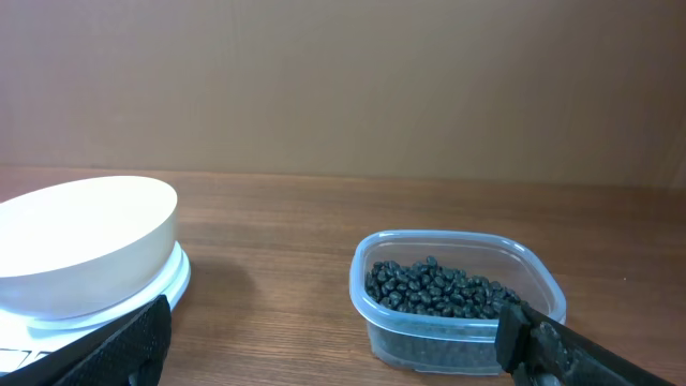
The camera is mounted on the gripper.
The gripper should back off from the white bowl at x=89, y=228; which way should it move sideways?
Right
To drag the white bowl at x=89, y=228 across to the scale at x=34, y=337, does it go up or down in the image?
Down
Spatially speaking, is the gripper on the right-hand side of the scale at x=34, y=337? (yes/no)
Yes
Would the fingertips undershoot the white bowl at x=89, y=228 if the gripper advanced 48 cm? (yes/no)
No
Determine whether a 7 cm forward translation of the gripper moves the fingertips beyond the point level with the scale at x=34, y=337. (yes/no)
No
